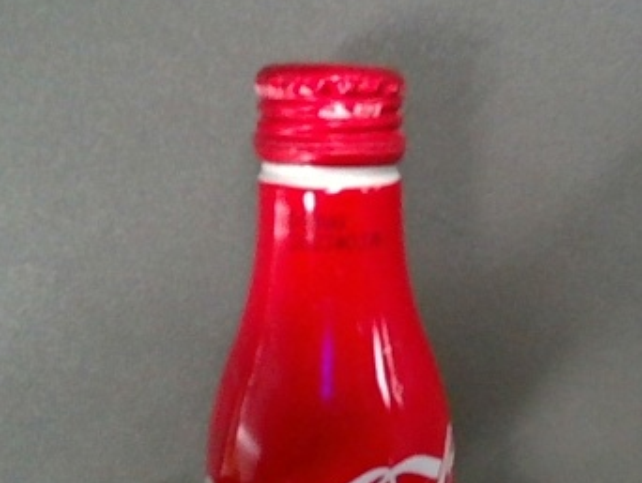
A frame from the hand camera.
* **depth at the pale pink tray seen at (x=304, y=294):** no pale pink tray visible
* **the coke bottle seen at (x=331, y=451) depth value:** 12.2cm
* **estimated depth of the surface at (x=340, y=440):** 12.2cm
